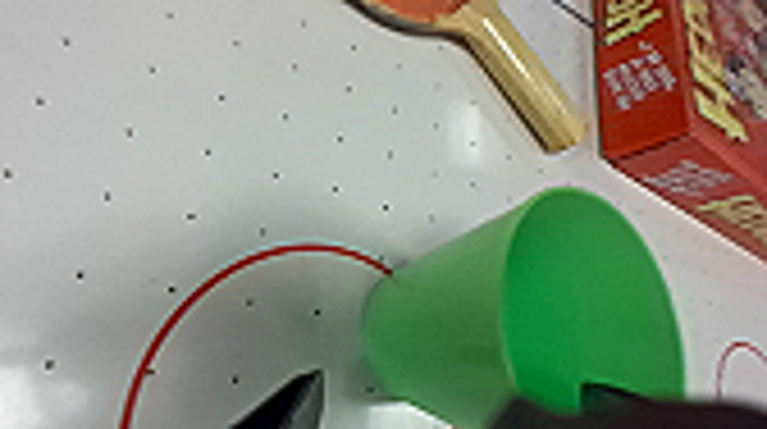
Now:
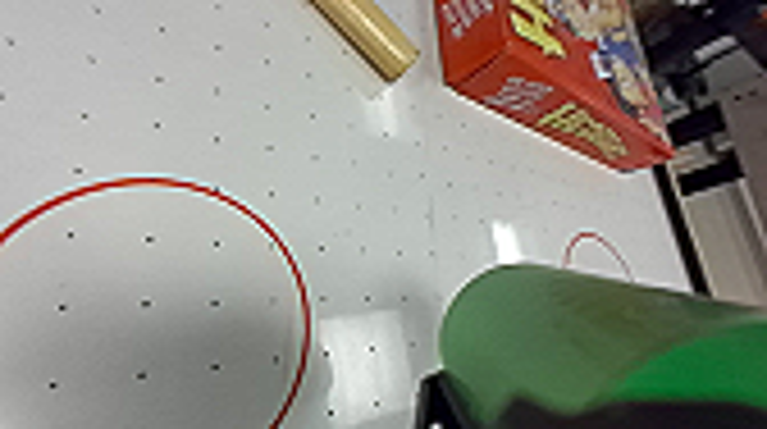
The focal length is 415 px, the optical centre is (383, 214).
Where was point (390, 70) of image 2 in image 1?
[554, 143]
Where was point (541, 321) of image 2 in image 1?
out of view
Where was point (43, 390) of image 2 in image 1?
out of view
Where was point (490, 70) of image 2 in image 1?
[662, 152]
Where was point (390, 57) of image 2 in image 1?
[558, 129]
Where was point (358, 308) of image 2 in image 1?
hidden
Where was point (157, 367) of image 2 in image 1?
out of view
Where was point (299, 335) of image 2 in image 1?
out of view
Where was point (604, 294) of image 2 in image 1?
on the gripper
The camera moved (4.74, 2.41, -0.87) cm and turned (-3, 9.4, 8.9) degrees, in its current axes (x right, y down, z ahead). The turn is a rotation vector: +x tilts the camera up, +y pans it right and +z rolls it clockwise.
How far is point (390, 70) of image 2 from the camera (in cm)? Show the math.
In image 1: (554, 143)
Lens distortion: small
With the camera's turn undone = (554, 143) rotated by (3, -9.4, -8.9) degrees = (467, 105)
Shift in x = 467 - 390 = 77 px
Pixels from centre = 467 - 383 = 84 px
Depth = (focal length * move right - pixels from centre * move ahead) / shift = (415 * 4.74 - 84 * (-0.87)) / 77 = (1967.1 - (-73.08)) / 77 = 2040.18 / 77 = 26.5 cm
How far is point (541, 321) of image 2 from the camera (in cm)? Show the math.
In image 1: out of view, so can't triangulate
Estimated depth: about 10.4 cm
